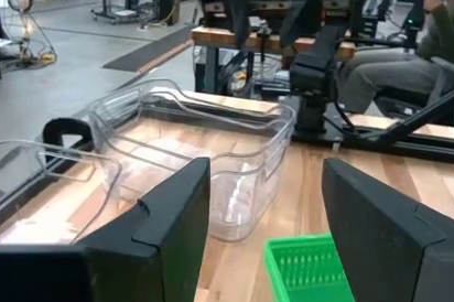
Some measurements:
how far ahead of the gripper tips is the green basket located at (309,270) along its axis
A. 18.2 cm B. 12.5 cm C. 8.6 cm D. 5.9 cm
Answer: A
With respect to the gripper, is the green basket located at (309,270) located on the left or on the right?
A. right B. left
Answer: A
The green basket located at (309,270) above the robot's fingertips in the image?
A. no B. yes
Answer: A
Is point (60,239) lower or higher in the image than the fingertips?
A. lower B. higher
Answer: A
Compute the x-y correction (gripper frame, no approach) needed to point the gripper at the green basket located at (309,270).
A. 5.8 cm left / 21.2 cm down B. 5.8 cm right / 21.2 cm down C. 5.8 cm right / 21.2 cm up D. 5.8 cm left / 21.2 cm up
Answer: B
